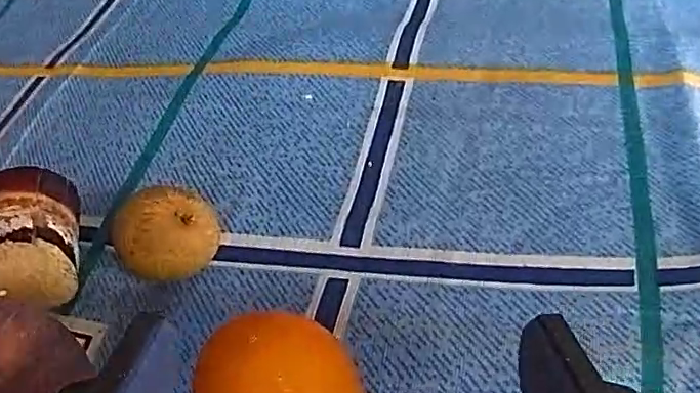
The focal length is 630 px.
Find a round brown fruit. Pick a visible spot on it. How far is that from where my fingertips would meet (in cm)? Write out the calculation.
Where the fingertips would meet: pixel (350, 333), depth ≈ 12.9 cm
Round brown fruit: pixel (163, 232), depth ≈ 15.6 cm
Forward = object depth − fingertip depth = 15.6 − 12.9 = 2.7 cm
Right of the fingertips ≈ -4.7 cm
Down from the fingertips ≈ -1.8 cm
Distance = √(forward² + right² + down²) = √(2.7² + (-4.7)² + (-1.8)²) = 5.7 cm
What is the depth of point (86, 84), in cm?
24.3
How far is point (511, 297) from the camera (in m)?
0.148
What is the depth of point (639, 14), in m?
0.223
